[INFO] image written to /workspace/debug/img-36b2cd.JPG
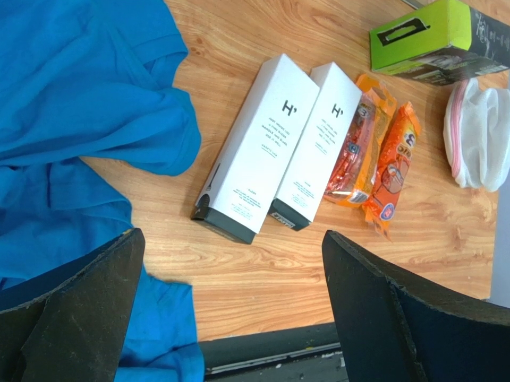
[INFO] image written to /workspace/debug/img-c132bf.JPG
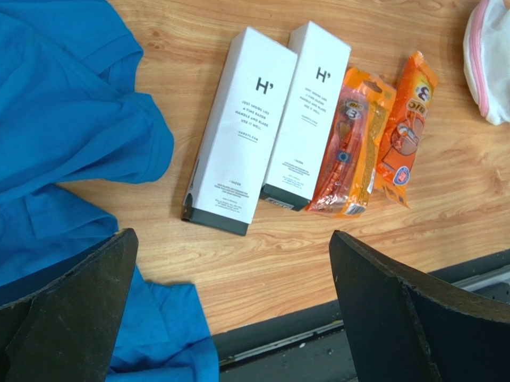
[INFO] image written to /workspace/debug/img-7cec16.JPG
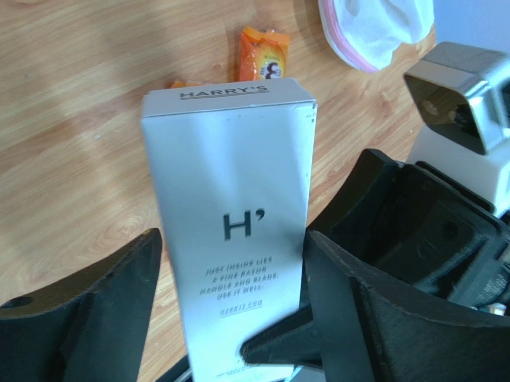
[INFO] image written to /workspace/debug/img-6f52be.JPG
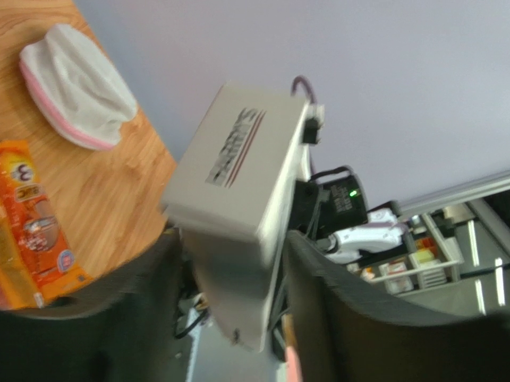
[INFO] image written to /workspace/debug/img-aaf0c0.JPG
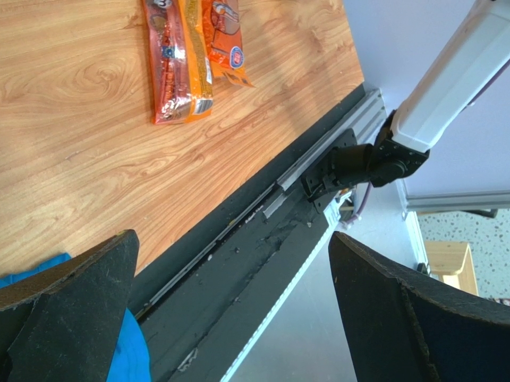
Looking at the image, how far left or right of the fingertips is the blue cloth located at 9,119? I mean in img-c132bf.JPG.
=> Something like 149 millimeters to the left.
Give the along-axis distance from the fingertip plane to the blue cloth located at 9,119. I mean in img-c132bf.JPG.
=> The blue cloth located at 9,119: 100 millimeters.
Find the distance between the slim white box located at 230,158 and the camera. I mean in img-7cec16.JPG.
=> The camera is 116 millimeters from the slim white box located at 230,158.
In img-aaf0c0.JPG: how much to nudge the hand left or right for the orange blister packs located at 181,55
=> 52 millimeters to the left, more or less.
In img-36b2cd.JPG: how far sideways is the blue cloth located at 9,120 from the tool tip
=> About 136 millimeters to the left, I think.
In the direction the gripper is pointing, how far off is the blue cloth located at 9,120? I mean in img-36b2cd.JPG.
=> Close to 84 millimeters.
